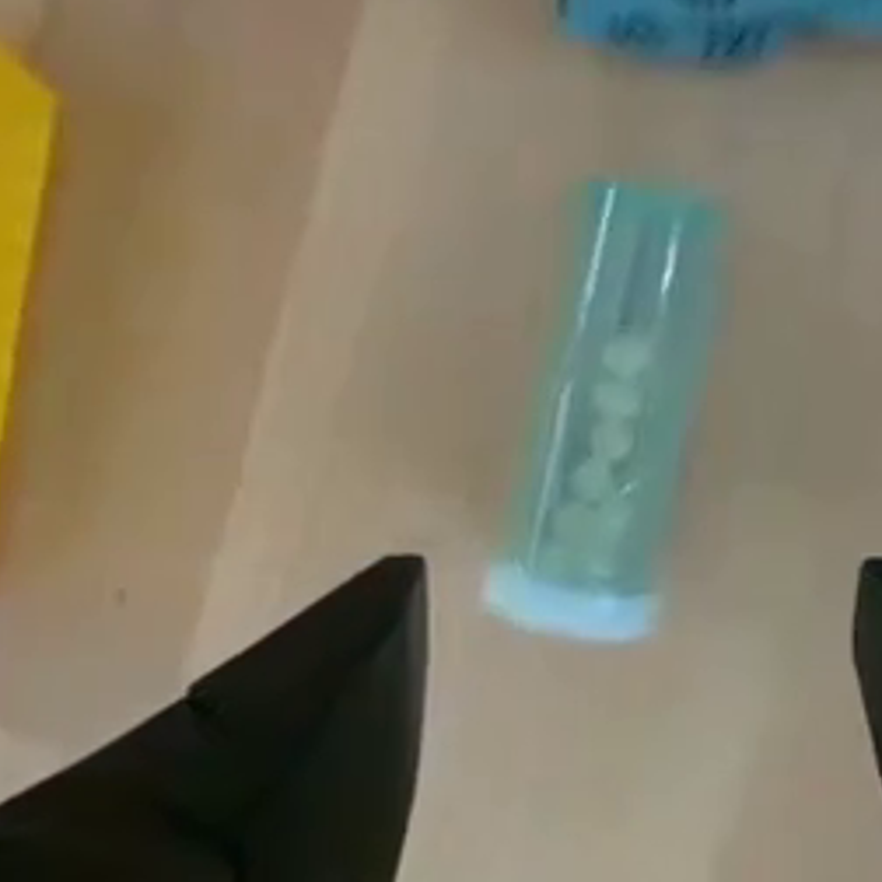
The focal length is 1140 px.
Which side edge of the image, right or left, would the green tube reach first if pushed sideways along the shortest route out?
Right.

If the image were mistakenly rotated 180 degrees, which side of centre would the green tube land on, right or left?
Left.

